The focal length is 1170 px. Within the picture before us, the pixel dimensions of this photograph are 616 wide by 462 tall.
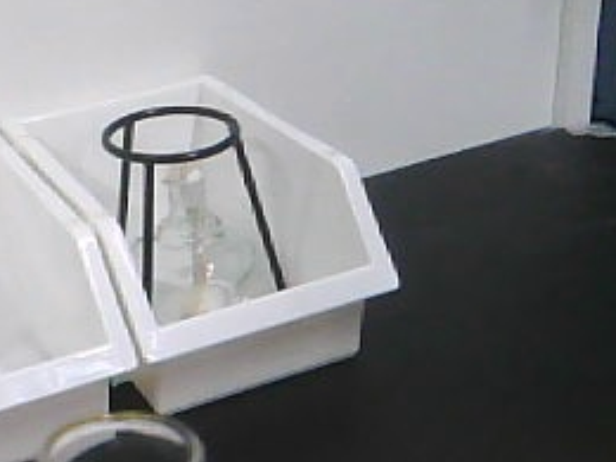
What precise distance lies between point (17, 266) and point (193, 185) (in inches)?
4.61

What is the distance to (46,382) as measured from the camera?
1.852 ft

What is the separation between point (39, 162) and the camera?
2.249 feet

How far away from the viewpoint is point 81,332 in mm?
610

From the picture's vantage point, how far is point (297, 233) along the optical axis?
713 millimetres

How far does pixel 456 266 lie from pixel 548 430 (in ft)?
0.597

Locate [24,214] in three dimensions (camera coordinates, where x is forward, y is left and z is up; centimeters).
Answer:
(66.5, 16.3, 1.0)

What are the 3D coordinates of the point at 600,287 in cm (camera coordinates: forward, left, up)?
(76.2, -17.7, -3.6)

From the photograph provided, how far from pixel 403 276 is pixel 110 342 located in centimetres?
25.7

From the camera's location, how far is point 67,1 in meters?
0.741

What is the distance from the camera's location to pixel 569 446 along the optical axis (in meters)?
0.619

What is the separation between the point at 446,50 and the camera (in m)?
0.919

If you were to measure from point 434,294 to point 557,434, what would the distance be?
154 millimetres

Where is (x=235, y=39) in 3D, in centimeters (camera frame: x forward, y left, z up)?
(81.8, 5.0, 13.3)

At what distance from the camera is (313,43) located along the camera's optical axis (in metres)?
0.853

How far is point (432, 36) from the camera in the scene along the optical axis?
907 millimetres

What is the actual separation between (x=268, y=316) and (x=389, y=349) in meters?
0.106
